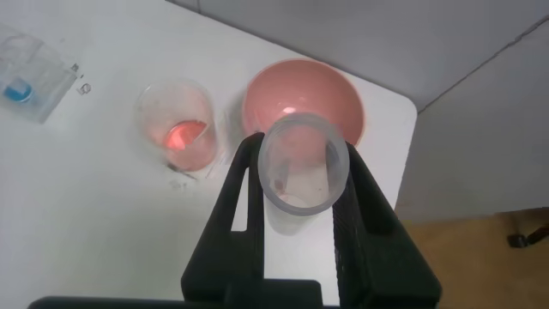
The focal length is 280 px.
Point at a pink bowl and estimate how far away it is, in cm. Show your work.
Pixel: (298, 86)
Opposite edges: (246, 94), (361, 105)
Size in pixels = √((361 − 246)² + (105 − 94)²) = 116 px
Real size ≈ 14.4 cm
Depth = focal length × real size / size in pixels = 280 × 14.4 / 116 = 34.8 cm
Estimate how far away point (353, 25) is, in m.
0.36
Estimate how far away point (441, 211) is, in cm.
84.8
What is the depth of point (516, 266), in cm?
108.7
